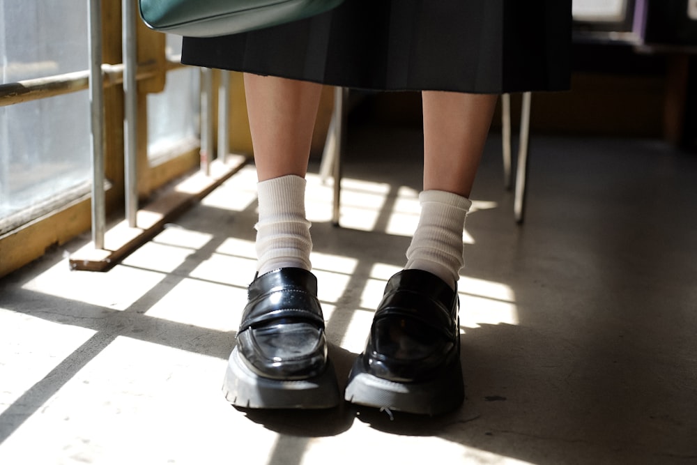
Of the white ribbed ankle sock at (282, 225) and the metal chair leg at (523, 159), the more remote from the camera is the metal chair leg.
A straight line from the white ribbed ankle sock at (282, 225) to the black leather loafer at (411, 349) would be 0.21 m long.
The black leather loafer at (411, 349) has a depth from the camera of 1.16 m.
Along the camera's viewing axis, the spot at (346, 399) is 1.15 m out.
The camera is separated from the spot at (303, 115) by 1.27 m.
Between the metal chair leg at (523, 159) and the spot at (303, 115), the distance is 0.69 m.
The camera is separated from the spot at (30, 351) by 1.24 m.
